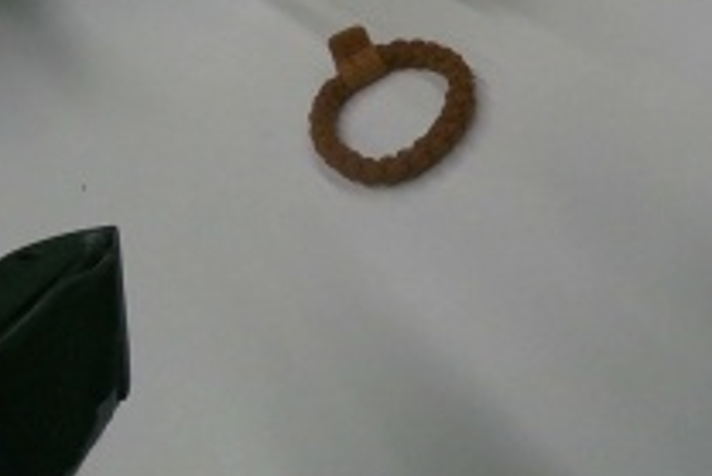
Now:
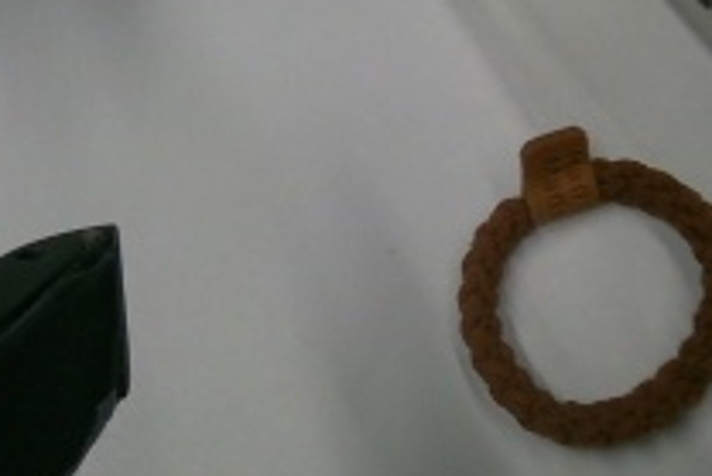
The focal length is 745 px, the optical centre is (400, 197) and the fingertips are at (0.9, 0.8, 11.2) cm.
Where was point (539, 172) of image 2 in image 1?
[343, 55]
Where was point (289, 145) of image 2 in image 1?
[191, 101]
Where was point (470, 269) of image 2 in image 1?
[315, 118]
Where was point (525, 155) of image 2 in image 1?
[331, 46]
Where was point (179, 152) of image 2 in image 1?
[120, 128]
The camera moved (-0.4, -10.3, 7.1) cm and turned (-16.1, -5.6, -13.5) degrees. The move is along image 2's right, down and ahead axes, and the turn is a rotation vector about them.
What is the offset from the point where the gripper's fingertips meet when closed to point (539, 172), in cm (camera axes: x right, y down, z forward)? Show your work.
In image 1: (343, 55)
Lens distortion: small
Corrected for the turn = (343, 55) rotated by (16.1, 5.6, 13.5) degrees = (478, -181)
Shift in y = -181 - 172 = -353 px
Pixels from centre = -181 - 197 = -378 px
Depth = (focal length * move down - pixels from centre * move ahead) / shift = (745 * (-10.3) - (-378) * 7.1) / (-353) = (-7673.5 - (-2683.8)) / (-353) = -4989.7 / (-353) = 14.1 cm
Right of the camera = (x - centre x) * depth / focal length = (539 - 400) * 14.1 / 745 = 2.6 cm
Down from the camera = (y - centre y) * depth / focal length = (172 - 197) * 14.1 / 745 = -0.5 cm
Offset = (right, down, depth) - fingertips = (2.6, -0.5, 14.1) - (0.9, 0.8, 11.2) = (1.7, -1.3, 2.9) cm
Between the fingers? no
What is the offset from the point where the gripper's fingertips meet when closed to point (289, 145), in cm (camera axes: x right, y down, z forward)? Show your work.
In image 1: (191, 101)
Lens distortion: small
Corrected for the turn = (191, 101) rotated by (16.1, 5.6, 13.5) degrees = (308, -162)
Shift in y = -162 - 145 = -307 px
Pixels from centre = -162 - 197 = -359 px
Depth = (focal length * move down - pixels from centre * move ahead) / shift = (745 * (-10.3) - (-359) * 7.1) / (-307) = (-7673.5 - (-2548.9)) / (-307) = -5124.6 / (-307) = 16.7 cm
Right of the camera = (x - centre x) * depth / focal length = (289 - 400) * 16.7 / 745 = -2.5 cm
Down from the camera = (y - centre y) * depth / focal length = (145 - 197) * 16.7 / 745 = -1.2 cm
Offset = (right, down, depth) - fingertips = (-2.5, -1.2, 16.7) - (0.9, 0.8, 11.2) = (-3.4, -2.0, 5.5) cm
Between the fingers? no
